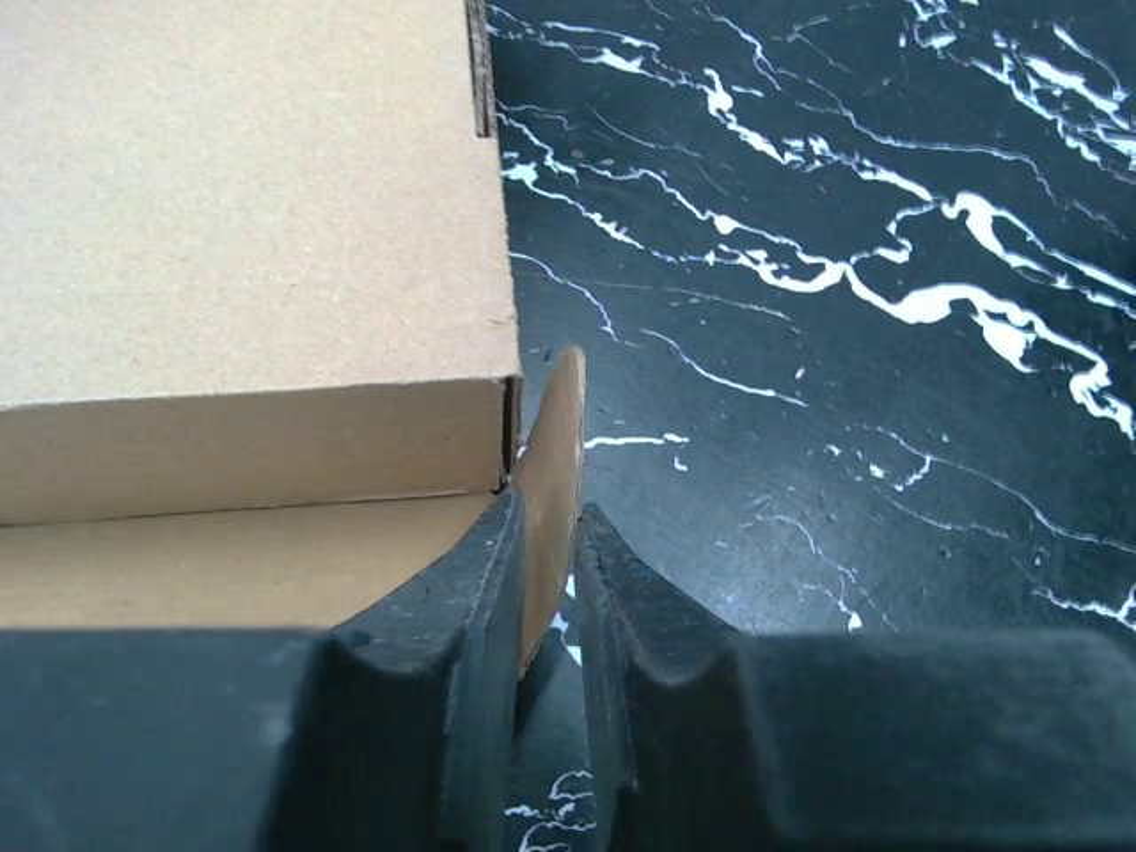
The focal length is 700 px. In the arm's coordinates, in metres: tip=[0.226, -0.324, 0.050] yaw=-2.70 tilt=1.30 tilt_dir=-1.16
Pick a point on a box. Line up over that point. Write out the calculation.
Box: pixel (261, 364)
Spot straight below the gripper: (545, 522)
Error right in the picture ≈ -0.056 m
Error up in the picture ≈ 0.021 m
Picture right, in the arm's axes = (cos(yaw), sin(yaw)) = (cos(-2.70), sin(-2.70)) = (-0.904, -0.427)
Picture up, in the arm's axes = (-sin(yaw), cos(yaw)) = (0.427, -0.904)
Move = error right · picture right + error up · picture up = -0.056 · (-0.904, -0.427) + 0.021 · (0.427, -0.904) = (0.060, 0.005) m
New position = tip + move = (0.226, -0.324) + (0.060, 0.005) = (0.286, -0.319) m
Distance to move = √(0.060² + 0.005²) = 0.060 m
Already lined up (within 0.02 m)? 0.060 ≥ 0.02, so no
